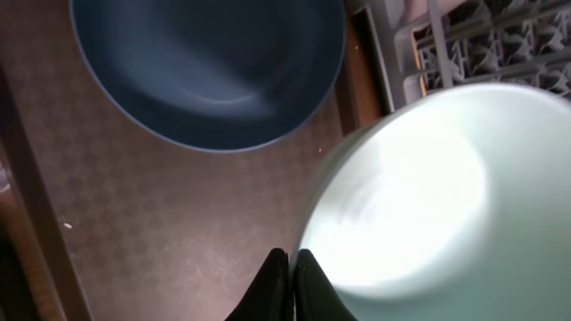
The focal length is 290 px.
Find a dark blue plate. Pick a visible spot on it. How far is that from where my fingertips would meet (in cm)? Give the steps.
Where the fingertips would meet: at (284, 263), depth ≈ 9.5 cm
Dark blue plate: at (215, 68), depth ≈ 26.4 cm
Forward = object depth - fingertip depth = 26.4 - 9.5 = 16.9 cm
Right of the fingertips ≈ -6.5 cm
Down from the fingertips ≈ -11.8 cm
Total distance = √(forward² + right² + down²) = √(16.9² + (-6.5)² + (-11.8)²) = 21.6 cm
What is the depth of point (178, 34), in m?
0.253
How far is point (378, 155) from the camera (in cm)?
12.3
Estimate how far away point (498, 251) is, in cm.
13.0
